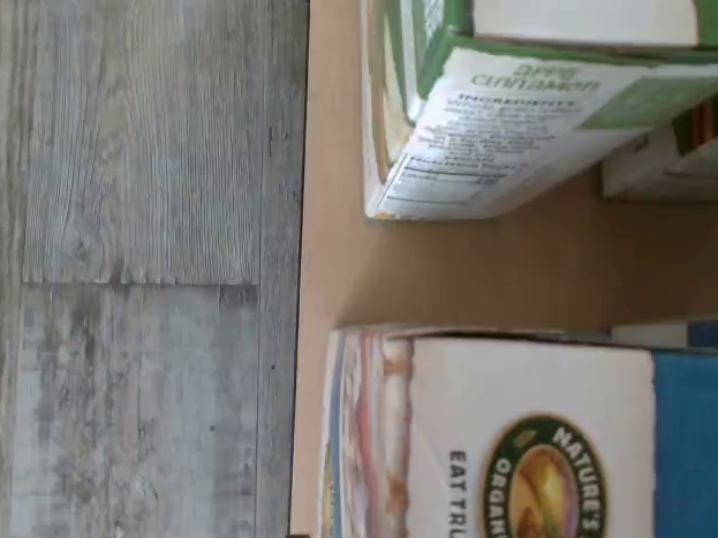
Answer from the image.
Input: The surface at [436, 61] or the surface at [424, 415], which one's closer?
(a) the surface at [436, 61] (b) the surface at [424, 415]
Output: (b) the surface at [424, 415]
Input: The surface at [211, 138] or the surface at [450, 57], which one's closer?
(a) the surface at [450, 57] (b) the surface at [211, 138]
Output: (a) the surface at [450, 57]
Input: Give me the direct distance from the surface at [287, 114] to the surface at [436, 61].
(a) 14.4cm (b) 28.3cm
Output: (b) 28.3cm
Input: Is the surface at [287, 114] less than 54cm from the camera?
(a) Yes (b) No
Output: (a) Yes
Input: The surface at [113, 249] is how far from the camera?
(a) 64.2cm (b) 103.7cm (c) 39.8cm
Output: (c) 39.8cm
Input: Tell me the distance between the camera and the surface at [4, 492].
(a) 38.3cm (b) 18.5cm (c) 79.1cm (d) 9.0cm
Output: (a) 38.3cm
Input: For the log: distance between the surface at [113, 249] and the surface at [4, 492]?
(a) 14.5cm (b) 8.7cm (c) 24.3cm (d) 5.2cm
Output: (a) 14.5cm
